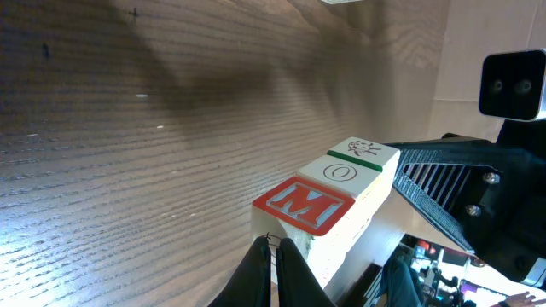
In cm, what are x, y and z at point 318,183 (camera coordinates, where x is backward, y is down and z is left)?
(-11.9, 1.3, -1.9)

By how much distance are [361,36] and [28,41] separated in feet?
0.98

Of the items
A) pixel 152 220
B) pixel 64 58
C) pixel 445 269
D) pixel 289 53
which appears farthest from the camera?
pixel 445 269

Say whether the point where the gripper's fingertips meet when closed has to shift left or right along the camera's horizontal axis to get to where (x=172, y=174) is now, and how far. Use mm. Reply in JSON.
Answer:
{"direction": "left", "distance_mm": 56}

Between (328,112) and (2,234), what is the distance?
253 mm

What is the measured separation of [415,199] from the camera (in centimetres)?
16.6

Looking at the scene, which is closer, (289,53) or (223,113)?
(223,113)

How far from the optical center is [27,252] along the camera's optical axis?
0.11 metres

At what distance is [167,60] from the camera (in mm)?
138

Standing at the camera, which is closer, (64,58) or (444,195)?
(64,58)

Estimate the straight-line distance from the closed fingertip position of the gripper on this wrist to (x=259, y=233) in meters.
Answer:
0.01

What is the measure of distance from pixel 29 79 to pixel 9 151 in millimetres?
27

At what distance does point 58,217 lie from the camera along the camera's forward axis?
0.11 meters

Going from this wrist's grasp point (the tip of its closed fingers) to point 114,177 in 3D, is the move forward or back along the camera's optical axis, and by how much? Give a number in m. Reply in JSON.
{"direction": "forward", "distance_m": 0.033}

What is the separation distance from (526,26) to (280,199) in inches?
34.27

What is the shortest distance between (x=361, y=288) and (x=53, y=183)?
0.51 m

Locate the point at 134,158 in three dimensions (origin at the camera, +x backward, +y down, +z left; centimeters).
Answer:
(-13.4, 0.2, 6.8)

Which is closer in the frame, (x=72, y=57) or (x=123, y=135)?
(x=72, y=57)

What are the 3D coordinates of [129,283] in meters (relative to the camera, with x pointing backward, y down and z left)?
(-0.144, 0.068, 0.077)

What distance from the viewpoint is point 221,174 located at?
18.2 cm

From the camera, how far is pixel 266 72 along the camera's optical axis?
0.20 metres

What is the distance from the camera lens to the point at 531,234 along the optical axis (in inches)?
5.87

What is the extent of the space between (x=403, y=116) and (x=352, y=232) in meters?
0.48

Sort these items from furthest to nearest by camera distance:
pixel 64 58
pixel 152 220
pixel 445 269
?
pixel 445 269
pixel 152 220
pixel 64 58

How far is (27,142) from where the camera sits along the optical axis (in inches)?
3.98

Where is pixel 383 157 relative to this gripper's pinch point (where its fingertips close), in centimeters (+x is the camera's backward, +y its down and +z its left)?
(-4.3, -3.2, -5.5)

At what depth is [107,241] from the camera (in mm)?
131
